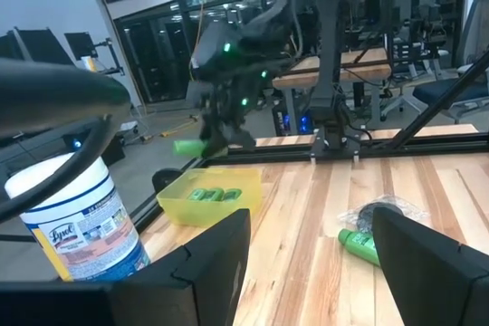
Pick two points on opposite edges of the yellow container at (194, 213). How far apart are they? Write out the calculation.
Physical span ≈ 20.2 cm
Edge pixels: (157, 197), (261, 197)
Apparent span = 261 - 157 = 104 px
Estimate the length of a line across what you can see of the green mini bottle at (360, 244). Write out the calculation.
Physical span ≈ 3.4 cm
Edge pixels: (356, 254), (366, 234)
Apparent span = sqrt((366 - 356)^2 + (254 - 234)^2) = 22 px
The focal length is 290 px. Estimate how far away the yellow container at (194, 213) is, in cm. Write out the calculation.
Distance from the camera = focal length * physical span / apparent span = 290 * 20.2 / 104 = 56.3 cm
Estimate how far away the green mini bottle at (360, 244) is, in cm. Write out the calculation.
Distance from the camera = focal length * physical span / apparent span = 290 * 3.4 / 22 = 44.8 cm
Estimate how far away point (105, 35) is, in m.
4.573
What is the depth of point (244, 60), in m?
0.479
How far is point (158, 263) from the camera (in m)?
0.065
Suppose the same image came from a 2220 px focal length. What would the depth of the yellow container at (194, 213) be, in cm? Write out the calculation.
Distance from the camera = focal length * physical span / apparent span = 2220 * 20.2 / 104 = 431.2 cm
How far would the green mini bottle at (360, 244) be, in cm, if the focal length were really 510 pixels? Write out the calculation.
Distance from the camera = focal length * physical span / apparent span = 510 * 3.4 / 22 = 78.8 cm
